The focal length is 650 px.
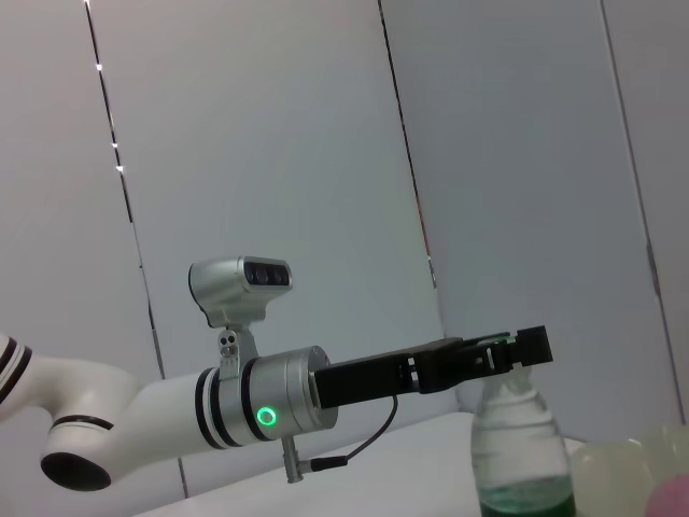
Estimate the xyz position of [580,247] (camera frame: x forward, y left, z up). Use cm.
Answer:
(68.5, -23.9, 1.3)

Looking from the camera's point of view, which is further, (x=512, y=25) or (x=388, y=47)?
(x=388, y=47)

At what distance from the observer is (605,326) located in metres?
0.676

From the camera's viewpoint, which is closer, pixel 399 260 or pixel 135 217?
pixel 135 217

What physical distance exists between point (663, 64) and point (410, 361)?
34.6 cm

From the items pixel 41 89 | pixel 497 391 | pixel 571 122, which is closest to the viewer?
pixel 497 391

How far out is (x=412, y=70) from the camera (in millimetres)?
922

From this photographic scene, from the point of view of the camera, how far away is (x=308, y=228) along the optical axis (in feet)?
2.994

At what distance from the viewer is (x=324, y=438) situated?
0.906m

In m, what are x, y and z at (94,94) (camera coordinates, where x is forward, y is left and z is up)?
(0.821, 0.321, 0.207)

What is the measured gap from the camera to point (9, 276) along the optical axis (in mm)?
773

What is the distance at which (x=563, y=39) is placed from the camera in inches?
25.68

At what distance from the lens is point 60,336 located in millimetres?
792

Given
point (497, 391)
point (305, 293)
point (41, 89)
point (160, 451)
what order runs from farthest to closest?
point (305, 293) → point (41, 89) → point (160, 451) → point (497, 391)

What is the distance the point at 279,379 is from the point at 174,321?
427 millimetres

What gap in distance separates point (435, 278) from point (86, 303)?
481 mm

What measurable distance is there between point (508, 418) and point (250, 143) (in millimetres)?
587

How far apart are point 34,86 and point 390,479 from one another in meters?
0.628

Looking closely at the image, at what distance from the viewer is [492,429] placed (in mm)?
424

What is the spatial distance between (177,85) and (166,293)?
0.272 meters

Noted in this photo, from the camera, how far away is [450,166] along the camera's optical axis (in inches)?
34.64

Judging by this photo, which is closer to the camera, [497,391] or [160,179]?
[497,391]

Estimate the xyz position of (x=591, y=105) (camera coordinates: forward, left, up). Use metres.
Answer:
(0.635, -0.231, 0.150)
